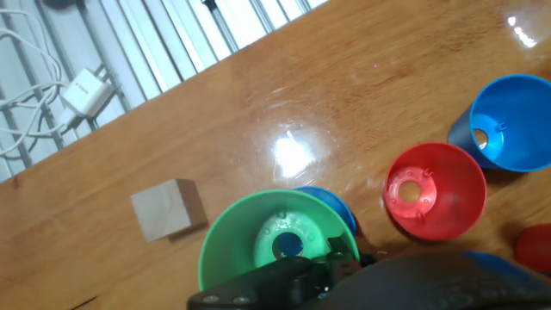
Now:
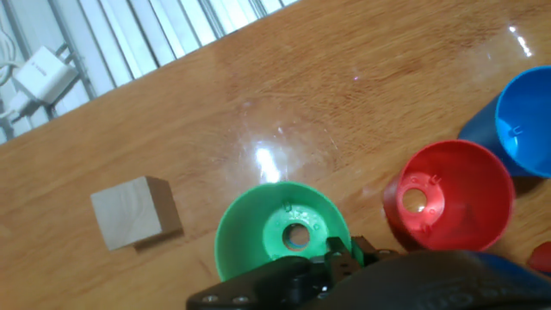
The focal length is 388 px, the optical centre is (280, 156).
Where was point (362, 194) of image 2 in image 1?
[364, 186]
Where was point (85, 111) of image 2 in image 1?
[122, 122]
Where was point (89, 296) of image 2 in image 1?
[133, 279]
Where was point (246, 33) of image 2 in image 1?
[257, 47]
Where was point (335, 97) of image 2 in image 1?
[336, 102]
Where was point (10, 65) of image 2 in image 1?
[57, 85]
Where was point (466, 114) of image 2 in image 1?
[455, 113]
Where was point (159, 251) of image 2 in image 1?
[189, 241]
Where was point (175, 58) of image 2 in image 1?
[196, 73]
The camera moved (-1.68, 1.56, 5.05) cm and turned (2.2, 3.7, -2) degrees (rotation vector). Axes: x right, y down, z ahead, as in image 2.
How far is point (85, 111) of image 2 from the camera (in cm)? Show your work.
Match in image 1: (122, 122)
Lens distortion: small
With the camera's turn undone = (122, 122) rotated by (-2.2, -3.7, 2) degrees = (94, 130)
Parallax in y = 130 - 111 = 19 px
Pixels from centre = 130 - 156 = -26 px
Depth = (focal length * move down - pixels from centre * move ahead) / parallax = (388 * 1.56 - (-26) * 5.05) / 19 = (605.28 - (-131.3)) / 19 = 736.58 / 19 = 38.8 cm
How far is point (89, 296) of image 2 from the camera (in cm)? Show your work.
Match in image 1: (133, 279)
Lens distortion: small
With the camera's turn undone = (133, 279) rotated by (-2.2, -3.7, 2) degrees = (97, 293)
Parallax in x = 97 - 89 = 8 px, too small to triangulate
Depth by eye ~ 35.8 cm
